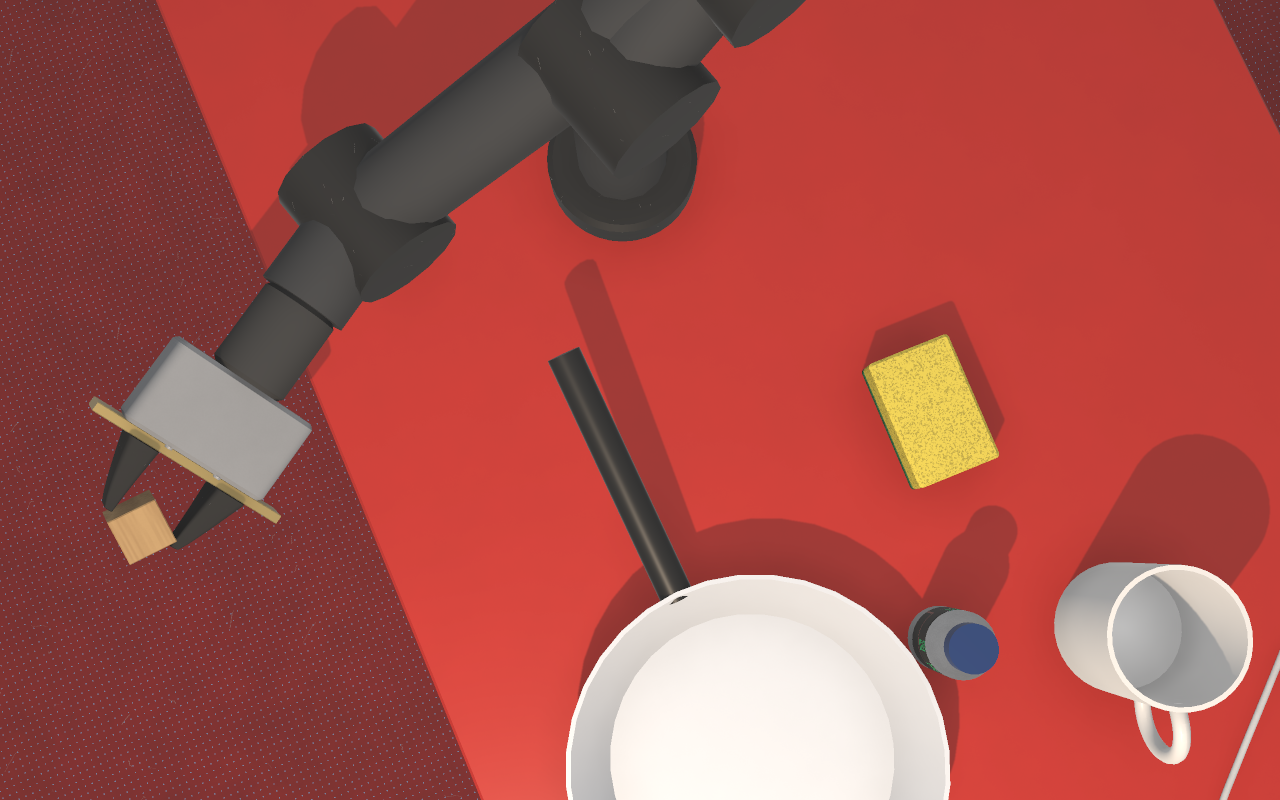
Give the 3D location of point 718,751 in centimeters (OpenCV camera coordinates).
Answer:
(5.1, 23.0, 86.1)

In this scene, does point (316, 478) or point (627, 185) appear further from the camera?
point (316, 478)

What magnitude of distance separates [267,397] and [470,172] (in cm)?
18.9

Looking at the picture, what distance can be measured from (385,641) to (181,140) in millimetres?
659

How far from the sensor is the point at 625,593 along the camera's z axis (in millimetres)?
876

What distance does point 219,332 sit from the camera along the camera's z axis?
158.3 centimetres

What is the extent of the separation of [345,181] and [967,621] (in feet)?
1.52

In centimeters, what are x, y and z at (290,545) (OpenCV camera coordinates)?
(-41.3, 17.2, 155.6)

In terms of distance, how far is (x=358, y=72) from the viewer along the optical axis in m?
0.91

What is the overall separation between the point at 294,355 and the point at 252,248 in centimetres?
84.9

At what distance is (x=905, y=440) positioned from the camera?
85.6cm

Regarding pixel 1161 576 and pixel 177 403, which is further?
pixel 1161 576

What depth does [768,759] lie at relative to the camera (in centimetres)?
86.0

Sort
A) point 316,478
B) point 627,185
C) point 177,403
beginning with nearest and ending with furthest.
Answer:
point 177,403, point 627,185, point 316,478

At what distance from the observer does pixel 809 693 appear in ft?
2.84

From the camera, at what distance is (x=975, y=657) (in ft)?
2.57

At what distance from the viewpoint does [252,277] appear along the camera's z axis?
1591 mm
